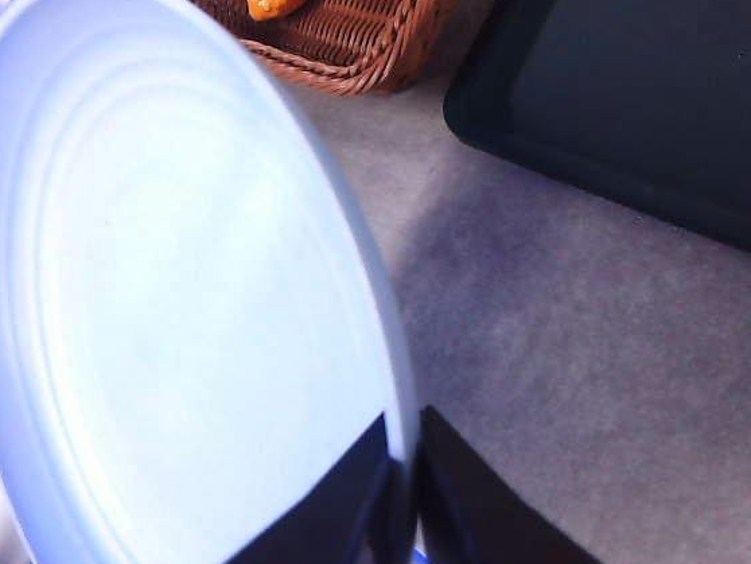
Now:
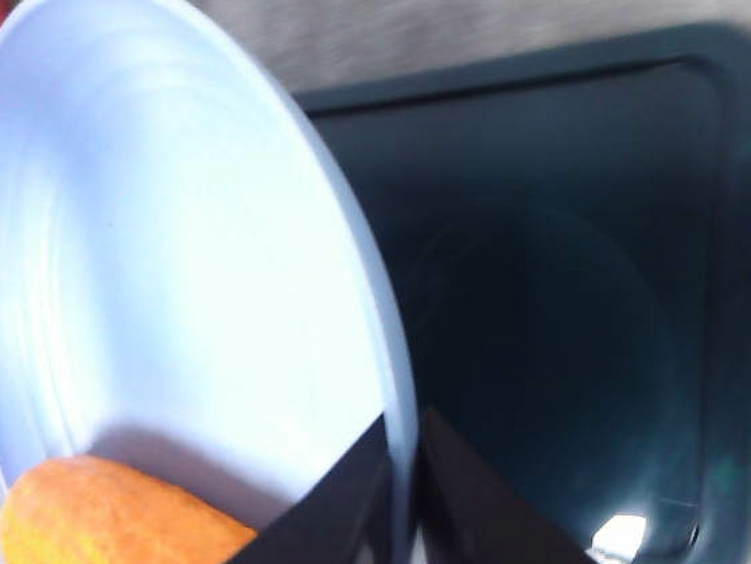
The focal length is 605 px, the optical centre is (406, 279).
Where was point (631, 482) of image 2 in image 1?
out of view
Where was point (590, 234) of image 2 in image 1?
out of view
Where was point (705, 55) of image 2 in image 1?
out of view
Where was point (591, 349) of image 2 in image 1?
out of view
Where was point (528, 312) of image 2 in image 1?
out of view
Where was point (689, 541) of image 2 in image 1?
out of view
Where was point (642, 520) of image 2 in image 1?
out of view
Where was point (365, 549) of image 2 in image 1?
on the gripper
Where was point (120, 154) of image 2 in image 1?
out of view
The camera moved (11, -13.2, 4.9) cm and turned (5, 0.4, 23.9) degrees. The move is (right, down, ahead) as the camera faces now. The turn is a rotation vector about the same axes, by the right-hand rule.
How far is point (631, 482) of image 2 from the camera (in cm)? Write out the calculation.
Same point in image 1: out of view, so can't triangulate
Depth by eye ≈ 17.9 cm
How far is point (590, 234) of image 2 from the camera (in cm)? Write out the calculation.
Same point in image 1: out of view, so can't triangulate
Depth by eye ≈ 19.4 cm
